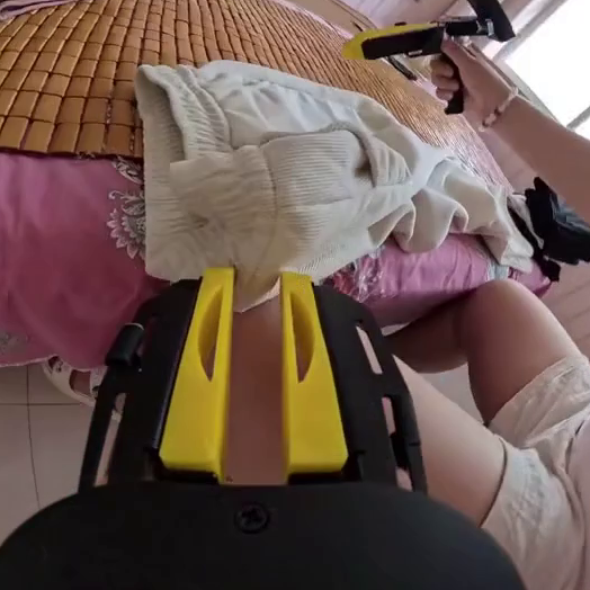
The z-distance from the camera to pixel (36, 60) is 22.8 cm.
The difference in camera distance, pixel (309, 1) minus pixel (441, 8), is -68.9 cm.
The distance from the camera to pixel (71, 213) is 21.3 cm.
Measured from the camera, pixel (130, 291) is 25.4 cm away.
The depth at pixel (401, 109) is 84.5 cm.
